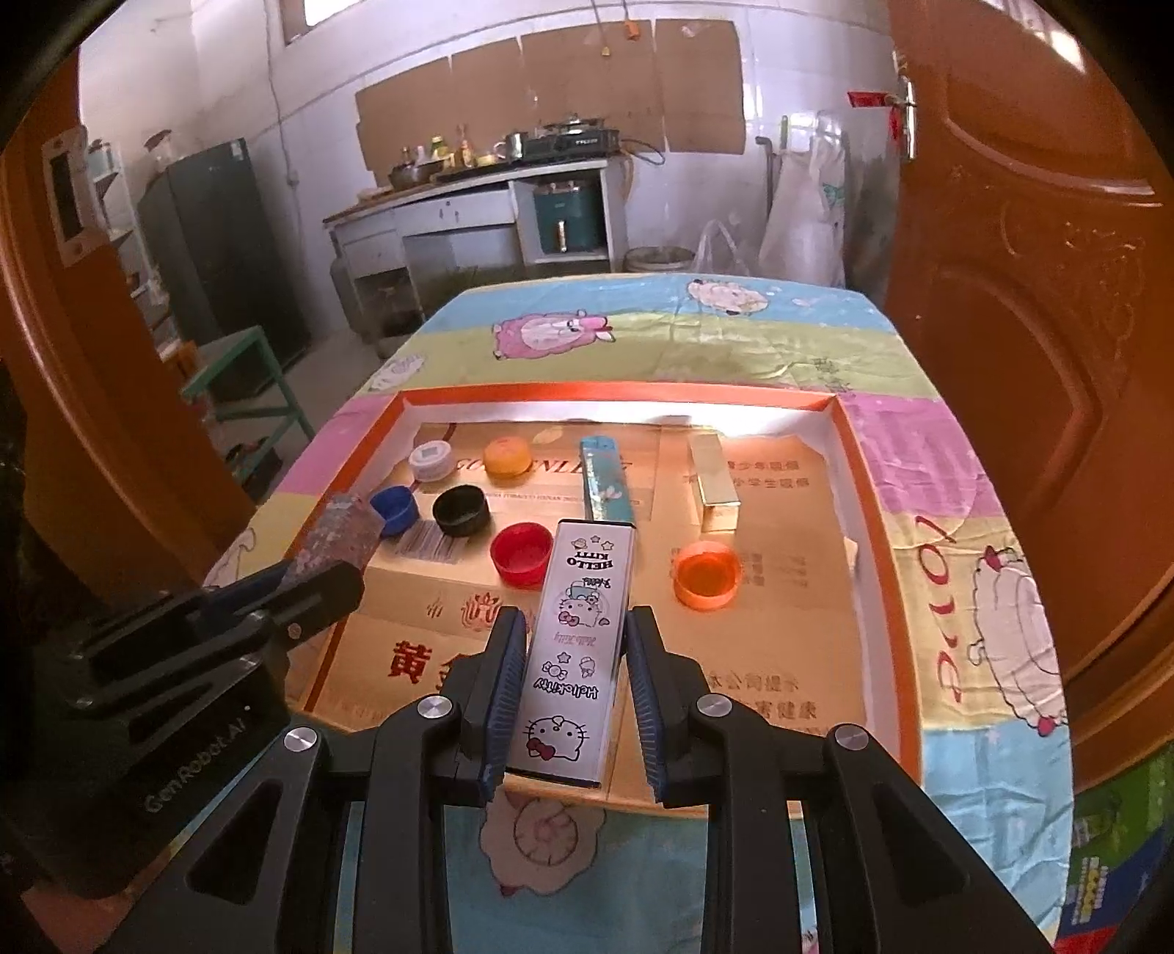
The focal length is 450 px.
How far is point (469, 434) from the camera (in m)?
0.307
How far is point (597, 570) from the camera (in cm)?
12.8
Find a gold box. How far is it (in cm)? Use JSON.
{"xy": [715, 494], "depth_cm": 21.0}
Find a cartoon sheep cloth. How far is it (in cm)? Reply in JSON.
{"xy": [532, 336], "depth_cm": 41.6}
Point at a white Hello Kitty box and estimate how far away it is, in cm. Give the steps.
Position in the image: (572, 667)
Edge pixels: (531, 640), (619, 657)
Size in the image = sqrt((619 - 531)^2 + (657 - 640)^2) = 90 px
Physical size: about 2.3 cm
Depth = focal length * physical size / size in the image = 450 * 2.3 / 90 = 11.5 cm
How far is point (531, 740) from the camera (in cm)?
10.0
